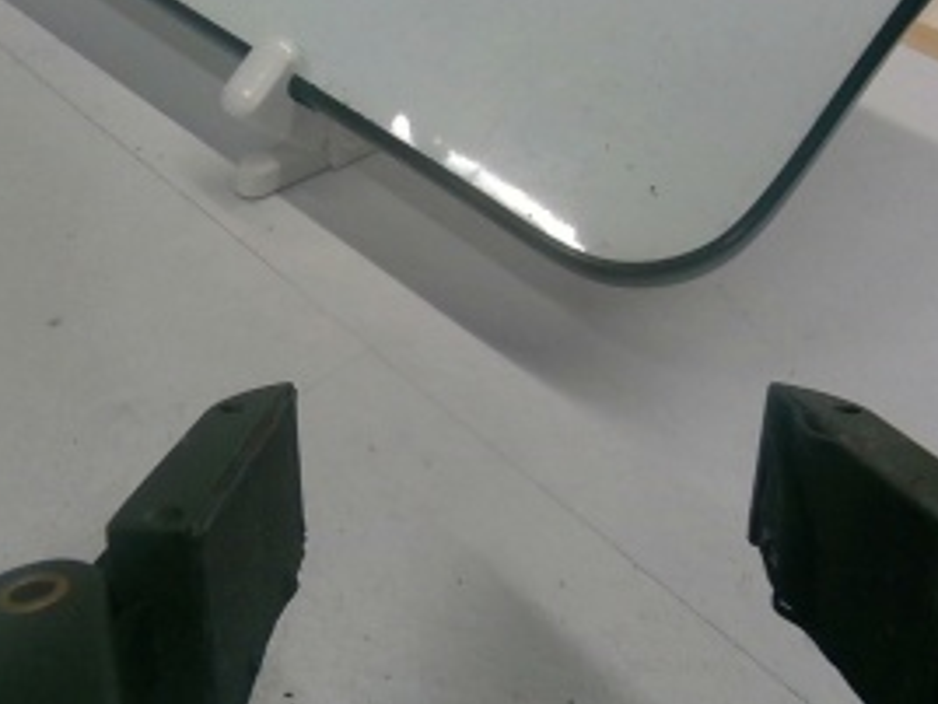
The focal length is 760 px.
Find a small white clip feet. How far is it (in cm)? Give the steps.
Position in the image: (316, 145)
Edge pixels: (256, 46), (307, 177)
Size in the image = sqrt((307 - 256)**2 + (177 - 46)**2) = 141 px
True size ~ 3.5 cm
Distance from the camera = focal length * true size / size in the image = 760 * 3.5 / 141 = 18.9 cm
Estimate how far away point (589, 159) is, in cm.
16.0
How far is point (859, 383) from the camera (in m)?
0.19
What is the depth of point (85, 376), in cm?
15.9
